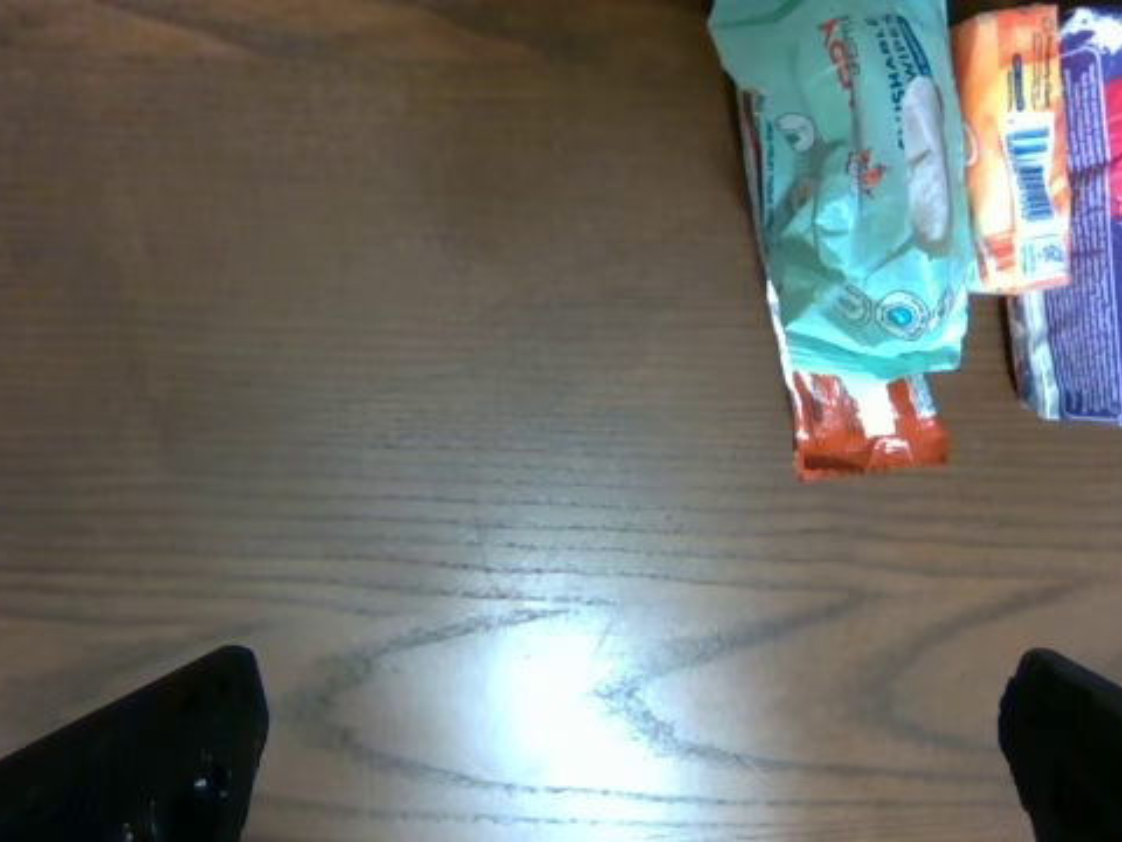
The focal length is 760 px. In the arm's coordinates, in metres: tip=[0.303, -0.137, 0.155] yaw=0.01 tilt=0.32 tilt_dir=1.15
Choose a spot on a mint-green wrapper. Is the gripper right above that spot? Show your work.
Mint-green wrapper: at (870, 188)
Where the gripper would land: (560, 439)
Offset right in the image ≈ 0.076 m
Offset up in the image ≈ 0.077 m
Image right, in the arm's axes = (cos(yaw), sin(yaw)) = (cos(0.01), sin(0.01)) = (1.000, 0.010)
Image up, in the arm's axes = (-sin(yaw), cos(yaw)) = (-0.010, 1.000)
Move = offset right × image right + offset up × image up = 0.076 × (1.000, 0.010) + 0.077 × (-0.010, 1.000) = (0.075, 0.078) m
Goal = tip + move = (0.303, -0.137) + (0.075, 0.078) = (0.378, -0.059) m
Length of the move = √(0.075² + 0.078²) = 0.108 m
Lined up (within 0.02 m)? 0.108 ≥ 0.02, so no
